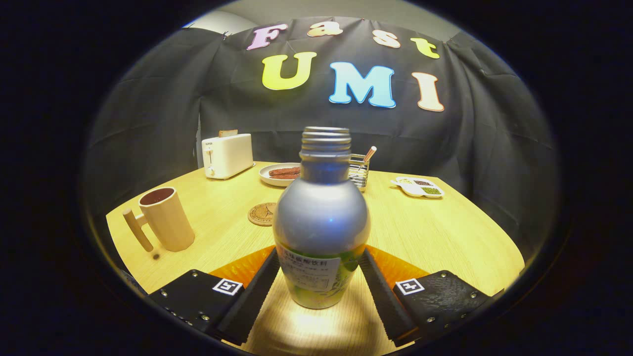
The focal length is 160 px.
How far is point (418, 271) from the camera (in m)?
0.085
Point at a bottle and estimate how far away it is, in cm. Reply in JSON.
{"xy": [322, 224], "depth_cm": 8.0}
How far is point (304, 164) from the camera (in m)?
0.089
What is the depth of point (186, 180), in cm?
51.7
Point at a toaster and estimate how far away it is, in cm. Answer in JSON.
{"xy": [227, 151], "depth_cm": 52.2}
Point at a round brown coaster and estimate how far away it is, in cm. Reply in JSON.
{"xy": [260, 214], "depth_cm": 32.3}
